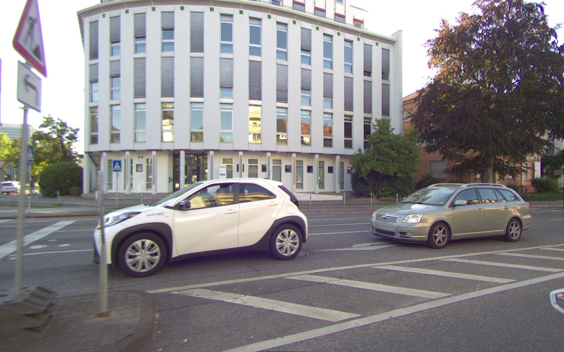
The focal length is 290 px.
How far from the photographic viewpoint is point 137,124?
28.9m

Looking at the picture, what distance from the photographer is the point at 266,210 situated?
17.3 ft

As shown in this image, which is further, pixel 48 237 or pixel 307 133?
pixel 307 133

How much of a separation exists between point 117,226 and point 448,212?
22.6 feet

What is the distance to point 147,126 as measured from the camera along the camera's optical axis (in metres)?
23.9

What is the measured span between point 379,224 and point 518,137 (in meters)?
21.9

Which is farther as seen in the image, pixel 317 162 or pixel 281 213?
pixel 317 162

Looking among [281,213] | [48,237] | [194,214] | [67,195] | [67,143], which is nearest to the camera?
[194,214]

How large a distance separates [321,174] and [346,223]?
61.7 feet

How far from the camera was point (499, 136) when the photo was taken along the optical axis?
72.7ft

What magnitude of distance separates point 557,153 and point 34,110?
176ft

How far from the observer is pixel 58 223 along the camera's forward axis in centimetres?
987

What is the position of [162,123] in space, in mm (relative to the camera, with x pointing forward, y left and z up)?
(25676, 10762, 4630)

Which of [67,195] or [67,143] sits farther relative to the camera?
[67,143]

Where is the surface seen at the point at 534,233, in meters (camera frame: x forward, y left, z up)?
(8.56, -7.40, -1.59)

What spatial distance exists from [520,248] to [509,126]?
2080 centimetres

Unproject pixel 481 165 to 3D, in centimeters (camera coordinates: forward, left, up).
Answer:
(2617, -1784, 109)

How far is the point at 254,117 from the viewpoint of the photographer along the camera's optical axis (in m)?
29.1

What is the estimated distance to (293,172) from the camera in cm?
2599

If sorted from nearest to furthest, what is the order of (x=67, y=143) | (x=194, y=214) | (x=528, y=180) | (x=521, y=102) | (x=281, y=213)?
(x=194, y=214), (x=281, y=213), (x=521, y=102), (x=528, y=180), (x=67, y=143)

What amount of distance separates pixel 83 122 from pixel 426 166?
3517cm

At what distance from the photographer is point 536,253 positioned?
6105mm

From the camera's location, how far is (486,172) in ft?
88.6
